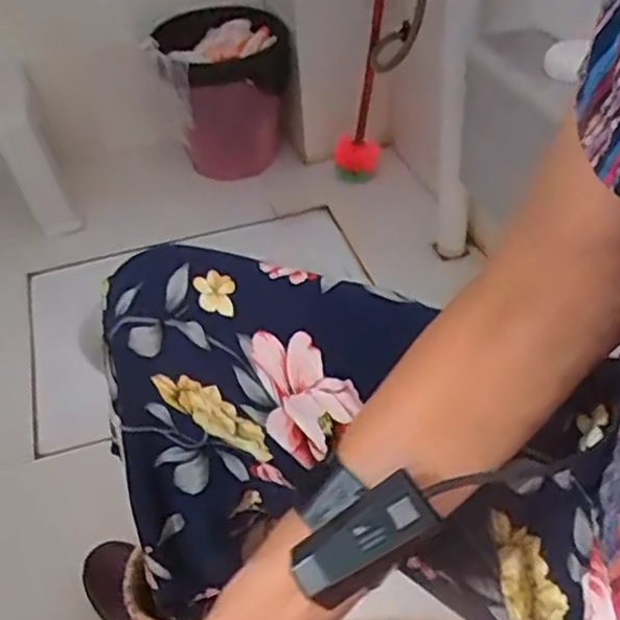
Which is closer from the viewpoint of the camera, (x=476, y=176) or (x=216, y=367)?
(x=216, y=367)

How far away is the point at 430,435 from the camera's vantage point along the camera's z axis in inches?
14.35

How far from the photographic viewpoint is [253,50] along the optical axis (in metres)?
1.345

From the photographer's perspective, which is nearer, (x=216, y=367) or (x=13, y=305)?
(x=216, y=367)

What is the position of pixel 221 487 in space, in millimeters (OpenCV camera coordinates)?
(-67, 134, 540)

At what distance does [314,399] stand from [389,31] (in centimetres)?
106.0

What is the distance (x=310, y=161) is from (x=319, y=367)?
122.5 centimetres

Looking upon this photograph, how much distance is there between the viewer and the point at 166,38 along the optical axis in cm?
137.7

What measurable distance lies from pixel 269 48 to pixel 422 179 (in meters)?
0.385

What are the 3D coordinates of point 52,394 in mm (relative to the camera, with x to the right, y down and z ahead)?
(-564, 186, 1564)

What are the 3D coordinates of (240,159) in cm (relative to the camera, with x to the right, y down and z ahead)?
(-14.6, -31.8, 151.3)

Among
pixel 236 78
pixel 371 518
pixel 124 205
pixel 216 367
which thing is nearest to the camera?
pixel 371 518

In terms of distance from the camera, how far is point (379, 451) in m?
0.366

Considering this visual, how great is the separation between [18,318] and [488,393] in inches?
48.46

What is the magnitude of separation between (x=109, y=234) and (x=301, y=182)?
43.9 cm

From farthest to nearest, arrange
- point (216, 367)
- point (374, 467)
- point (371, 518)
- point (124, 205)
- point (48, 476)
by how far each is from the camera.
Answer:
point (124, 205) > point (48, 476) > point (216, 367) > point (374, 467) > point (371, 518)

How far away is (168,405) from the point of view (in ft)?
1.641

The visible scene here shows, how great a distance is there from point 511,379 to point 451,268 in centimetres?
91.9

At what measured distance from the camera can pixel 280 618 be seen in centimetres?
36.3

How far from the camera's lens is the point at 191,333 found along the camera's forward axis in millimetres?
462

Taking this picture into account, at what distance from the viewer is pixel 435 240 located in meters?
1.261

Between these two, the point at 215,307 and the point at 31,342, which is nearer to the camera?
the point at 215,307

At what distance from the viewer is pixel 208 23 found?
57.06 inches
